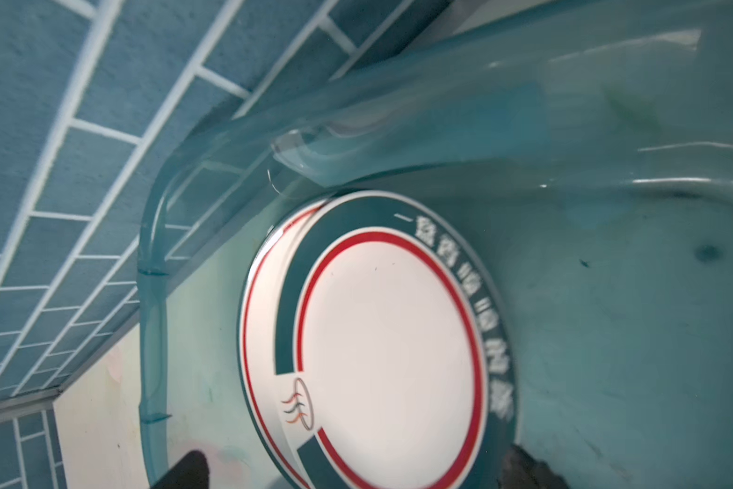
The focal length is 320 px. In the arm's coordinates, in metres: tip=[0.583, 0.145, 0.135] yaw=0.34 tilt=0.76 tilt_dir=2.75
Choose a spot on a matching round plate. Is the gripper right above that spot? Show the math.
Matching round plate: pixel (377, 362)
Where the gripper would land: (446, 381)
Gap right in the picture ≈ -0.045 m
Gap up in the picture ≈ 0.003 m
Picture right, in the arm's axes = (cos(yaw), sin(yaw)) = (cos(0.34), sin(0.34)) = (0.943, 0.333)
Picture up, in the arm's axes = (-sin(yaw), cos(yaw)) = (-0.333, 0.943)
Move = gap right × picture right + gap up × picture up = -0.045 × (0.943, 0.333) + 0.003 × (-0.333, 0.943) = (-0.043, -0.012) m
Goal = tip + move = (0.583, 0.145) + (-0.043, -0.012) = (0.540, 0.133) m
Distance to move = √((-0.043)² + (-0.012)²) = 0.045 m
Lined up (within 0.02 m)? 0.045 ≥ 0.02, so no
